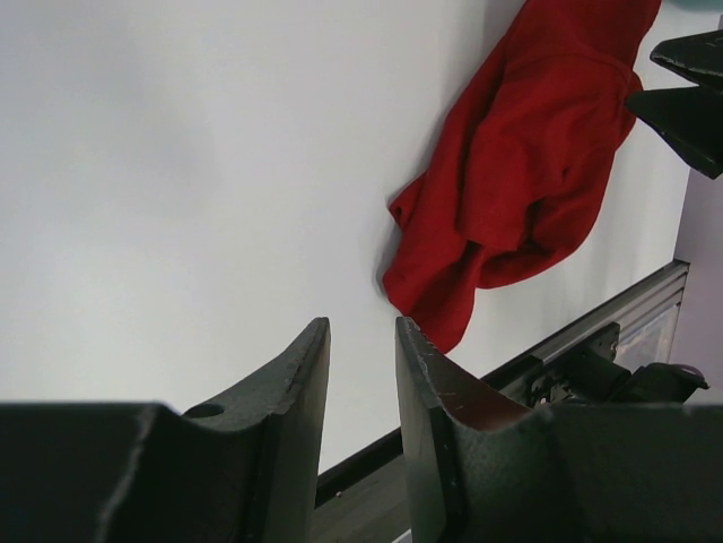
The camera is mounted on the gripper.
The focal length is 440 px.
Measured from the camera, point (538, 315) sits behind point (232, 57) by 27.6 cm.
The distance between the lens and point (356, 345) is 39.2 cm.
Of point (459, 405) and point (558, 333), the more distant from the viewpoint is point (558, 333).
